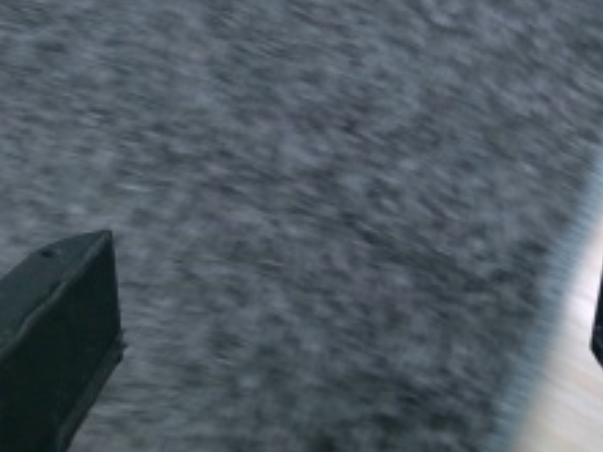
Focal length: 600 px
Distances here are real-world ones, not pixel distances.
What's the as-the-crow-flies distance from the point at (x=278, y=401) to the point at (x=546, y=97)? -> Around 120 mm.
Depth estimate for the point at (x=385, y=417), please. -> Around 144 mm.
Measure the straight-line distance from the point at (x=163, y=190) to the point at (x=385, y=417). -> Around 91 mm.
What's the camera's distance to the point at (x=486, y=168)? -> Around 171 mm.
Which sits further from the lens, the point at (x=278, y=401) or the point at (x=190, y=105)? -> The point at (x=190, y=105).
Tell me how far into the scene the point at (x=163, y=190) sits, measured from the camera. -> Around 179 mm.
How far is the point at (x=546, y=97) from where the picture was taken? -> Around 180 mm.
